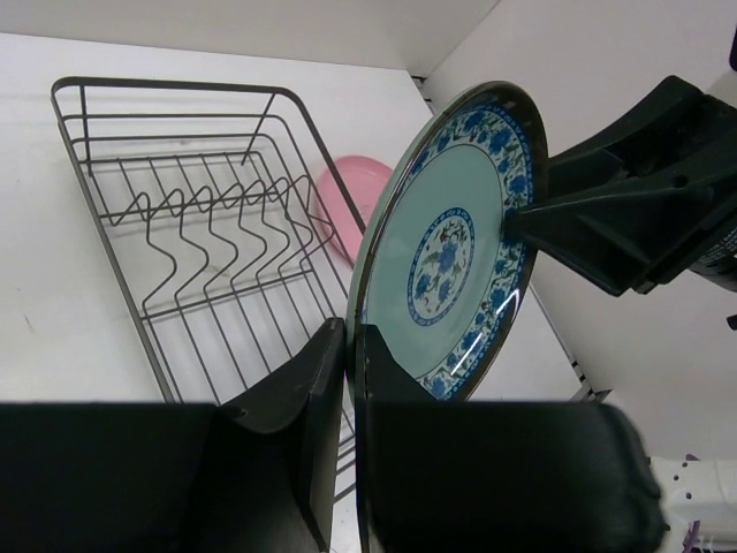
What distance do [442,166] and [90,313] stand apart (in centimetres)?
37.7

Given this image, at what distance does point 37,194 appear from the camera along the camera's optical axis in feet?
1.394

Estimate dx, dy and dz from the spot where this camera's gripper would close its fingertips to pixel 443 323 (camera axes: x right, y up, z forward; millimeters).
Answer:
(41, -3, 62)

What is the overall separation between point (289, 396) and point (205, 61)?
0.652 m

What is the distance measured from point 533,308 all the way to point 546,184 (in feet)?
2.114

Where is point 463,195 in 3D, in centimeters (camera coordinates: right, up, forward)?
(4.0, 3.6, 19.0)

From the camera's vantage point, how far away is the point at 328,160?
20.03 inches

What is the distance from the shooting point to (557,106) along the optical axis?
0.804m

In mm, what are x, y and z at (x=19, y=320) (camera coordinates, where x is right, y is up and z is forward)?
(-294, -34, 376)

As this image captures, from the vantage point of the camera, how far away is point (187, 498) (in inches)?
1.28

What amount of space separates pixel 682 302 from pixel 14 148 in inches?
36.65

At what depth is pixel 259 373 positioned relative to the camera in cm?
47.9

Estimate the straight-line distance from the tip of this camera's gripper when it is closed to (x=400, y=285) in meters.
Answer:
0.034

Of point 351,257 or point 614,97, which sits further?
point 614,97

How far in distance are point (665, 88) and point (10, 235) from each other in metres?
0.508

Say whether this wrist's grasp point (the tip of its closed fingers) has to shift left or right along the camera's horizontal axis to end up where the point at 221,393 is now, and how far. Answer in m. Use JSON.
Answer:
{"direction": "left", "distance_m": 0.140}

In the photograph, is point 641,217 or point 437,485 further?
point 641,217

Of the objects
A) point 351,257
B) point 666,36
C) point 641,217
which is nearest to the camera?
point 641,217

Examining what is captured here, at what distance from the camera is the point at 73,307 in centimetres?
40.4

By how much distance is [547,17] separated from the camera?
2.557 feet

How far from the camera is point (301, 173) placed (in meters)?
0.633

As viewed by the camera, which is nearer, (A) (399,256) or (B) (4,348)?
(A) (399,256)

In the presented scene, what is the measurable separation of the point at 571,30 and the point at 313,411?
88.8cm

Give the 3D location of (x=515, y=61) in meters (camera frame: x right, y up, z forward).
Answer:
(0.274, 0.408, 0.836)

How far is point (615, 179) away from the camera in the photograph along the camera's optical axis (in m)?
0.249

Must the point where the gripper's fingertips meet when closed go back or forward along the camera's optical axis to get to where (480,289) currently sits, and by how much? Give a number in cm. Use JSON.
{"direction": "forward", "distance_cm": 7.8}

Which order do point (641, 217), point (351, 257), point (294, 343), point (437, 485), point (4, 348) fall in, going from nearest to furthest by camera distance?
point (437, 485) → point (641, 217) → point (4, 348) → point (294, 343) → point (351, 257)
